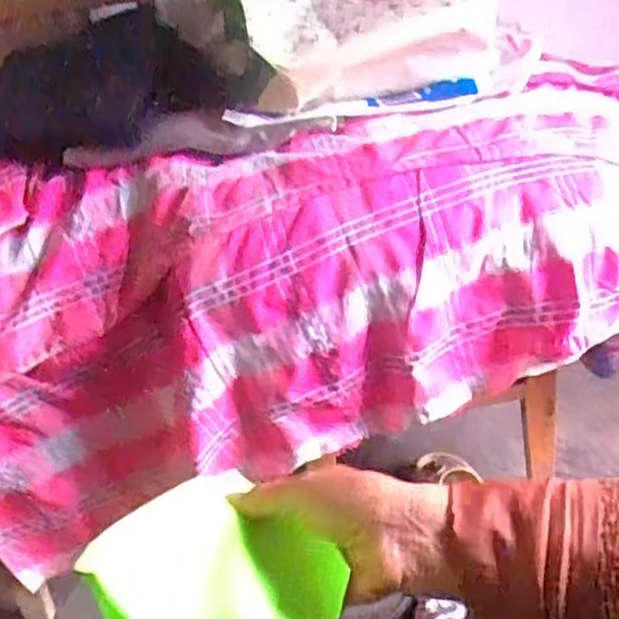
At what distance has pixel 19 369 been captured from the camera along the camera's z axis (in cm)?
89.1

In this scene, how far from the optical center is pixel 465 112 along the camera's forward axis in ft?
2.946

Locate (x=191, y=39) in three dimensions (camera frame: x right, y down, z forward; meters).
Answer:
(-0.167, -0.384, 1.032)

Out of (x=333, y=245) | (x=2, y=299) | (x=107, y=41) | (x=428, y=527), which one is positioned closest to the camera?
(x=428, y=527)

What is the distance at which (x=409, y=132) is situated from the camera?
870mm

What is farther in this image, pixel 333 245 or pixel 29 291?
pixel 29 291

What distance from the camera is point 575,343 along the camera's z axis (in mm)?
826

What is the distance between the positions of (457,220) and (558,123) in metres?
0.231

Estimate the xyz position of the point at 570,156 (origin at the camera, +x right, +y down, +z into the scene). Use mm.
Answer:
(309, -181, 846)

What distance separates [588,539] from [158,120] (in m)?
0.710

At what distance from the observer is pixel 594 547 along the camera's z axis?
14.23 inches

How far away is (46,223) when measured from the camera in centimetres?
89.2

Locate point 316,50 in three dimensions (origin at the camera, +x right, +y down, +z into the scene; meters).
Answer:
(0.008, -0.319, 0.887)

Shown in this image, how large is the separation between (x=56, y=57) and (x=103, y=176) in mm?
370

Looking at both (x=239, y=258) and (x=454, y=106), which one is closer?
(x=239, y=258)

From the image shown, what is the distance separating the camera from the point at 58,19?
3.642 ft

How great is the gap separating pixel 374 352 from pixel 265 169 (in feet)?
0.813

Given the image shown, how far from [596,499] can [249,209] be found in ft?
1.796

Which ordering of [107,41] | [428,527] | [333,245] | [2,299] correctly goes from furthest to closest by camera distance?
[107,41] > [2,299] > [333,245] > [428,527]

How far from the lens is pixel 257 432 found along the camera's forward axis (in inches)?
34.94

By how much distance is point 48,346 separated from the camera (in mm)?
887

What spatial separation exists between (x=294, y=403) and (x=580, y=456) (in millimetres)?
612

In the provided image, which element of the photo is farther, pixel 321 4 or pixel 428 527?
pixel 321 4
